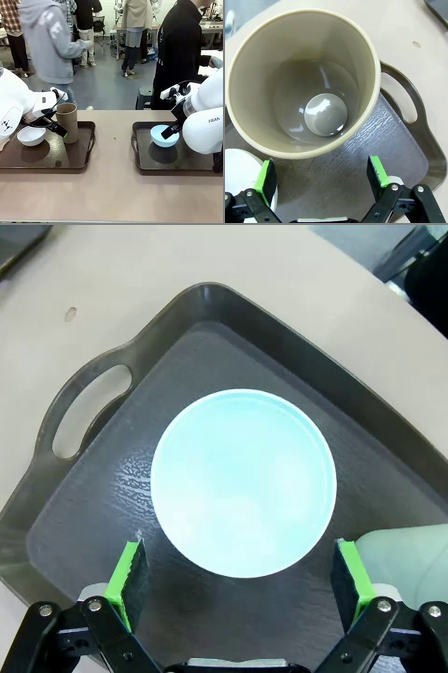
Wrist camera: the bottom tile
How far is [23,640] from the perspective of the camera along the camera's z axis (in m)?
0.071

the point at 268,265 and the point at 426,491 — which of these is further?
the point at 268,265

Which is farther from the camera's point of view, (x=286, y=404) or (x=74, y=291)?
(x=74, y=291)

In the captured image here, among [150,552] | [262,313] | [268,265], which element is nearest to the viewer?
[150,552]

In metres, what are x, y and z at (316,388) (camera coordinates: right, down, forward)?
(0.076, -0.051, 0.271)

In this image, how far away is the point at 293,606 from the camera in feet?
0.774

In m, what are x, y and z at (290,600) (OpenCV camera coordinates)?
(0.050, 0.115, 0.237)

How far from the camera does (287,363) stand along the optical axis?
270mm

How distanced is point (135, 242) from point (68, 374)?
15.3cm

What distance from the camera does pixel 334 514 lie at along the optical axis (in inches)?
9.97

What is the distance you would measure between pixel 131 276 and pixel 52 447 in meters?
0.172

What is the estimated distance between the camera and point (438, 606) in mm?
81

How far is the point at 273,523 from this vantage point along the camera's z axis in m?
0.195

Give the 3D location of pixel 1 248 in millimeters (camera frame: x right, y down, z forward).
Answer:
(-249, -223, 270)

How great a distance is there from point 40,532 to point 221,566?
144mm

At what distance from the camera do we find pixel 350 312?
0.297 metres

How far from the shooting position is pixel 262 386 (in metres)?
0.267

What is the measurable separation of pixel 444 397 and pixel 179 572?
0.300 meters

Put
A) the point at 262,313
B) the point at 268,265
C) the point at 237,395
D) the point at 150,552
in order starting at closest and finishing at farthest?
the point at 237,395 < the point at 150,552 < the point at 262,313 < the point at 268,265

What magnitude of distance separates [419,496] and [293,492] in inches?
5.83

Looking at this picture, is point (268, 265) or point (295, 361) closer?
point (295, 361)

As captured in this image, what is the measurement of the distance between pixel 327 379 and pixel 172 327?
132 millimetres

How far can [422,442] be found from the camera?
0.822 ft
